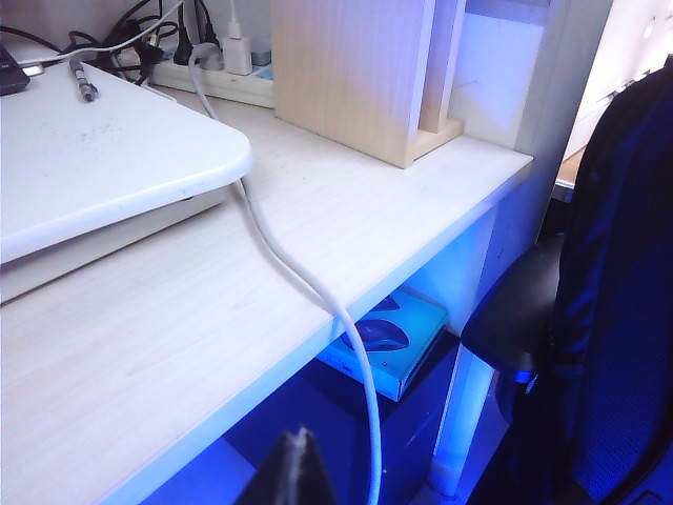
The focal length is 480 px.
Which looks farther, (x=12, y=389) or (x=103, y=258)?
(x=103, y=258)

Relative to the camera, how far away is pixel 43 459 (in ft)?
0.743

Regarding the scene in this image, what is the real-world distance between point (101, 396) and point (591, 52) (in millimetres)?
481

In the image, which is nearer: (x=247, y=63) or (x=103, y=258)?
(x=103, y=258)

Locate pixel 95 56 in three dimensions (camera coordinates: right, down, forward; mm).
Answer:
(-322, -254, 617)

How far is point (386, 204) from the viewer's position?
42.6 centimetres

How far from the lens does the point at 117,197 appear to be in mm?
317

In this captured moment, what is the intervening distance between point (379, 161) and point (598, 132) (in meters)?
0.200

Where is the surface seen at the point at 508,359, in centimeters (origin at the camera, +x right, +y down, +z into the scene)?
(14.0, 9.1, 41.2)

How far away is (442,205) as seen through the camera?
0.432 meters

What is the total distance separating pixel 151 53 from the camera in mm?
626

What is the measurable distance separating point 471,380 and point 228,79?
58.8 cm

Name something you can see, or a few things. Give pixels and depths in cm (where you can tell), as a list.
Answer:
- white cable [363, 363]
- armrest [515, 316]: 44.8 cm

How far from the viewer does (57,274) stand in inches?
12.37

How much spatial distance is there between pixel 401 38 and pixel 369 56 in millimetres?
40

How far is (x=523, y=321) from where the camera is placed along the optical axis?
1.453 ft

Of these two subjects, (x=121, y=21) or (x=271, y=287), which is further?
(x=121, y=21)

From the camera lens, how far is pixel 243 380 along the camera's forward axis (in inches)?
10.69
